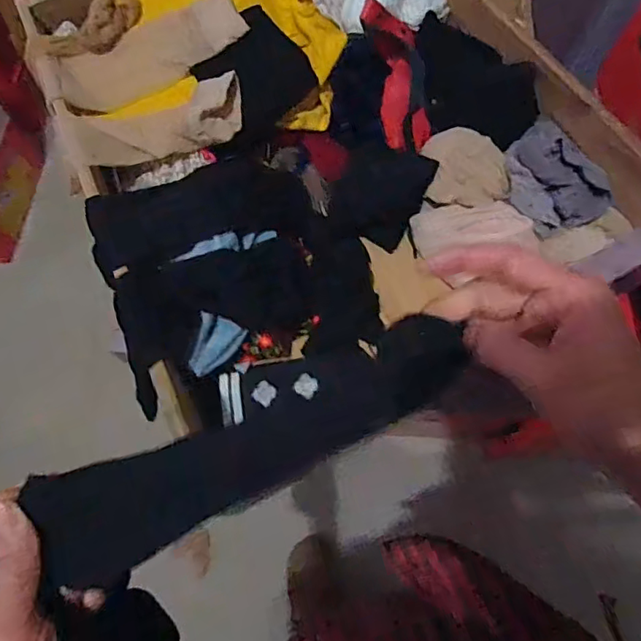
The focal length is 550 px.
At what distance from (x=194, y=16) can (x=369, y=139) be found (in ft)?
0.60

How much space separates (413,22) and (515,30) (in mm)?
93

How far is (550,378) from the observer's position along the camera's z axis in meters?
0.27

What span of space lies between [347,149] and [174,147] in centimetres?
15.0

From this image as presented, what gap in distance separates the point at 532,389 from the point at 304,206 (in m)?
0.26

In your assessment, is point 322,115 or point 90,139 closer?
point 90,139

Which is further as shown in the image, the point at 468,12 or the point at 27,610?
the point at 468,12

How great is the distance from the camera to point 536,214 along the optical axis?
44.2 cm

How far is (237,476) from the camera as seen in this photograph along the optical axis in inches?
16.90

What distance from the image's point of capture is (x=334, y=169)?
47.2 cm

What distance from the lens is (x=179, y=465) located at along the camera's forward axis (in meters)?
0.42

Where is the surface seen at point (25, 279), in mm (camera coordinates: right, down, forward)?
(-725, -112, 1351)

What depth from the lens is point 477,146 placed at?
45.0cm

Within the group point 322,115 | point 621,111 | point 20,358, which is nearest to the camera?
point 322,115

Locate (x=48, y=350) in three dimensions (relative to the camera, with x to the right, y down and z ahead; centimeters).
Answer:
(-73.2, 6.4, 151.7)

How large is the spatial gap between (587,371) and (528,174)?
0.23 meters

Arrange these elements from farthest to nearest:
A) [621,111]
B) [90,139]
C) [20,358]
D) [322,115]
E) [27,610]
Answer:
[20,358] > [621,111] > [322,115] > [90,139] > [27,610]

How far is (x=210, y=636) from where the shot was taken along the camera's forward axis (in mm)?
638

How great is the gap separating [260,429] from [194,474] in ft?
0.18

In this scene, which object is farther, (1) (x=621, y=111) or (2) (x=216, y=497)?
(1) (x=621, y=111)

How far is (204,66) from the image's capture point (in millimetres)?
432

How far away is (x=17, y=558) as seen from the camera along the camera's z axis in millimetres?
284

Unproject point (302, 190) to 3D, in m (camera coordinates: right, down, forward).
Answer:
(-0.015, -0.115, 0.467)
